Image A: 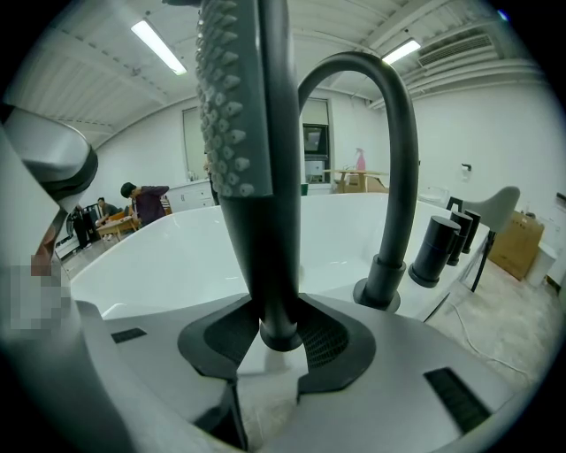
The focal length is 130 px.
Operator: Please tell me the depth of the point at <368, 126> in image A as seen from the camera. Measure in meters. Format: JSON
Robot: {"value_m": 2.47}
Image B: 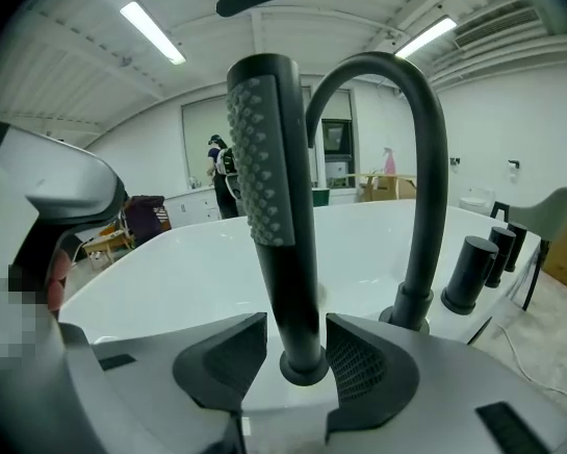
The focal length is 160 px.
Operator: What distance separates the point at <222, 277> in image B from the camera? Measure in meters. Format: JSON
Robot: {"value_m": 0.75}
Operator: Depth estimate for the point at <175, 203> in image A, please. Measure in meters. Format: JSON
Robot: {"value_m": 2.15}
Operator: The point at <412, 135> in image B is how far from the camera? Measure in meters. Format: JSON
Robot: {"value_m": 2.50}
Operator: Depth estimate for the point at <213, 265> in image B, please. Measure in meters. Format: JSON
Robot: {"value_m": 0.74}
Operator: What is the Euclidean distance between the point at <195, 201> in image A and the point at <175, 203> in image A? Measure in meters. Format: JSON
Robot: {"value_m": 0.45}
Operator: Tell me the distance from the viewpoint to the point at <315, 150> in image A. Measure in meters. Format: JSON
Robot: {"value_m": 2.79}
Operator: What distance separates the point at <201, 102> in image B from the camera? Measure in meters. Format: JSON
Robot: {"value_m": 2.39}
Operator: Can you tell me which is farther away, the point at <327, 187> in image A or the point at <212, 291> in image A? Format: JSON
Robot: {"value": "point at <327, 187> in image A"}
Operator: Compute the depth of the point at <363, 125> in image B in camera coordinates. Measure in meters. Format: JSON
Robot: {"value_m": 2.52}
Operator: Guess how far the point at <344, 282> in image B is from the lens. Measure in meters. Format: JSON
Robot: {"value_m": 0.78}
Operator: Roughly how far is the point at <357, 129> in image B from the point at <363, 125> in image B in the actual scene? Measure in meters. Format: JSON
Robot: {"value_m": 0.16}
